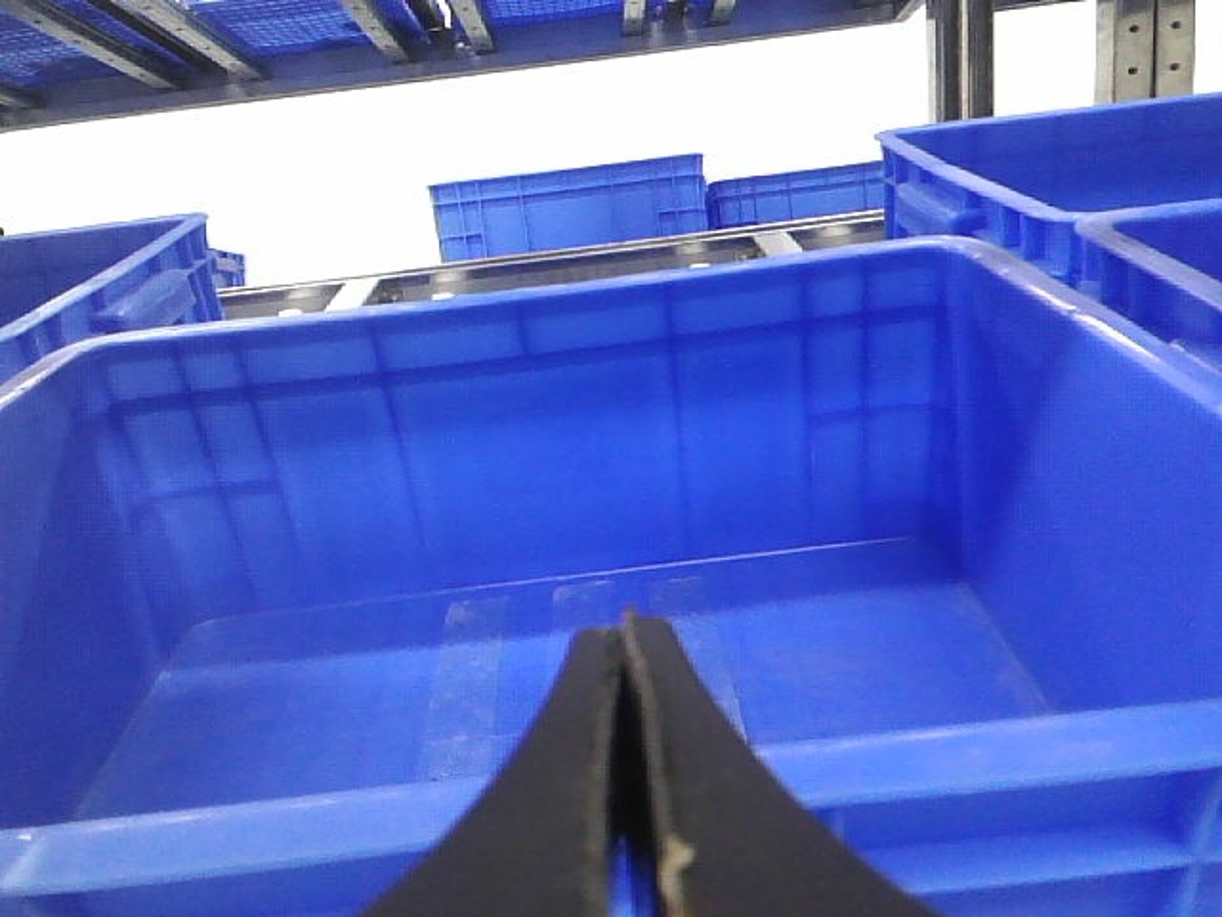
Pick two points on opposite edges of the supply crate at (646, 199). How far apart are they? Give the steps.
Real span ≈ 39.3 cm
Edges: (438, 224), (705, 192)
Span in the image = √((705 − 438)² + (224 − 192)²) = 269 px
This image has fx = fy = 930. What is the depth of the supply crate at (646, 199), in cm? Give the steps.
Depth = focal length × real span / span in the image = 930 × 39.3 / 269 = 135.9 cm
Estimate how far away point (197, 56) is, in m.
1.68
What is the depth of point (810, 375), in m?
0.45
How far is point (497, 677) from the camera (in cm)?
43.1
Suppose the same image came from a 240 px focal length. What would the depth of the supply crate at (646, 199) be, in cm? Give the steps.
Depth = focal length × real span / span in the image = 240 × 39.3 / 269 = 35.1 cm
